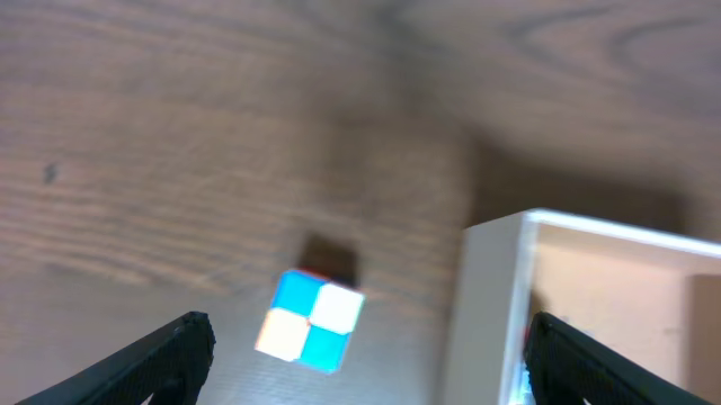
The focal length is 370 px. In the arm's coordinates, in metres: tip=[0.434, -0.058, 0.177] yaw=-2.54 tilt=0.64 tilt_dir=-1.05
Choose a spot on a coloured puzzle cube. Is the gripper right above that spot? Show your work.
Coloured puzzle cube: at (309, 325)
Spot straight below the gripper: (346, 297)
Error right in the picture ≈ -0.023 m
Error up in the picture ≈ -0.017 m
Picture right, in the arm's axes = (cos(yaw), sin(yaw)) = (cos(-2.54), sin(-2.54)) = (-0.824, -0.566)
Picture up, in the arm's axes = (-sin(yaw), cos(yaw)) = (0.566, -0.824)
Move = error right · picture right + error up · picture up = -0.023 · (-0.824, -0.566) + (-0.017) · (0.566, -0.824) = (0.009, 0.027) m
Goal = tip + move = (0.434, -0.058) + (0.009, 0.027) = (0.443, -0.031) m
Length of the move = √(0.009² + 0.027²) = 0.028 m
Lined up (within 0.02 m)? 0.028 ≥ 0.02, so no
